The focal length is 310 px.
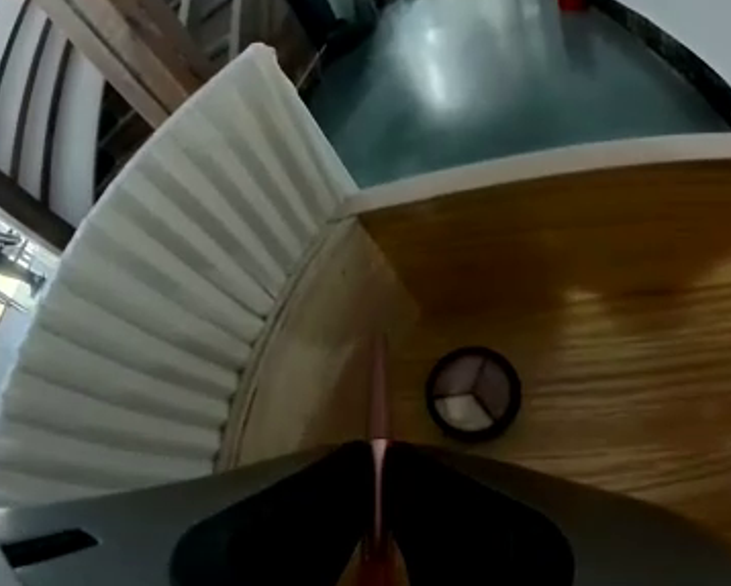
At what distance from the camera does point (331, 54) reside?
146.3 centimetres

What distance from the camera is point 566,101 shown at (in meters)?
0.650

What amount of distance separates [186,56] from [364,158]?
538 millimetres

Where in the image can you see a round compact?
(472, 391)

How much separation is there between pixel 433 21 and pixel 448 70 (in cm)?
75.2

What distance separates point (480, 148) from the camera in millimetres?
690

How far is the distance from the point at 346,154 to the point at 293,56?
2.414 ft

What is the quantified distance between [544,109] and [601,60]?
0.360 m

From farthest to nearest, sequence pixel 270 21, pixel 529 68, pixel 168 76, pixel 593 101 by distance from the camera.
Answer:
pixel 270 21
pixel 529 68
pixel 593 101
pixel 168 76

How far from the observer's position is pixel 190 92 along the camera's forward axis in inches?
22.27

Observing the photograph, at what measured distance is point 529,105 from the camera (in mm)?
697

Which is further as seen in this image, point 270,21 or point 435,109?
point 270,21

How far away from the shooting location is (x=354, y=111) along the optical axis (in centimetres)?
105.2

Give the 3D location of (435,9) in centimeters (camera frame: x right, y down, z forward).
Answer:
(41.2, -173.1, 143.5)

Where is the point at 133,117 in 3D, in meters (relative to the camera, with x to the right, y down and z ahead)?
(-1.165, -0.872, 1.204)

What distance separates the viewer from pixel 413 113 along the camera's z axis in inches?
34.97

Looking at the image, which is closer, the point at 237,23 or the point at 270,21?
the point at 237,23

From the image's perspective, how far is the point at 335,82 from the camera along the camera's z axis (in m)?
1.286
